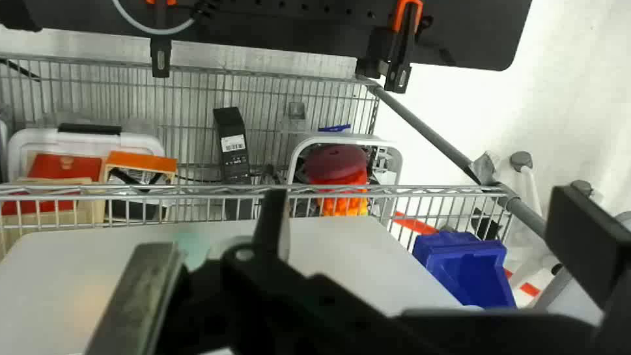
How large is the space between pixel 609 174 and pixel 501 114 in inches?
24.74

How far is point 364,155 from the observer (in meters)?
1.353

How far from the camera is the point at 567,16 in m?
1.482

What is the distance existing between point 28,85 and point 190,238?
32.43 inches

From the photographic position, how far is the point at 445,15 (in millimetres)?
770

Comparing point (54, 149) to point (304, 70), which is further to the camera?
point (304, 70)

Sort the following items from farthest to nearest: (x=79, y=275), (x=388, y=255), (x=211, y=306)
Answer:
(x=388, y=255), (x=79, y=275), (x=211, y=306)

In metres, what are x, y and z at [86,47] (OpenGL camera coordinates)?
(-0.557, 0.317, -1.177)

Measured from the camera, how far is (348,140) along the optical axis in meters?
1.280

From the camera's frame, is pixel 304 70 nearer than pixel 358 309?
No

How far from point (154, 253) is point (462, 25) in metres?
0.778

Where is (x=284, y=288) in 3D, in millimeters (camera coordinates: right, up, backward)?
(-6, -22, -96)

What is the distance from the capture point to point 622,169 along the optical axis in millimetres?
1857

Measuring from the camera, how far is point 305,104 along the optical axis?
135.8 cm

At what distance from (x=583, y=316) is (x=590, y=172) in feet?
2.171

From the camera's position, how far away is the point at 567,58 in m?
1.555

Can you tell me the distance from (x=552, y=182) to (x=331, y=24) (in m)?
1.387

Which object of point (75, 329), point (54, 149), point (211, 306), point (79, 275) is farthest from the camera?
point (54, 149)

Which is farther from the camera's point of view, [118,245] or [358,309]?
[118,245]

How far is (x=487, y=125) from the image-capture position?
62.84 inches

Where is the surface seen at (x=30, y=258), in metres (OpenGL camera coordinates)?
(-0.317, -0.090, -0.554)

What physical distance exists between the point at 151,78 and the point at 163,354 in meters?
1.237

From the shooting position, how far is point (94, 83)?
1.206 meters
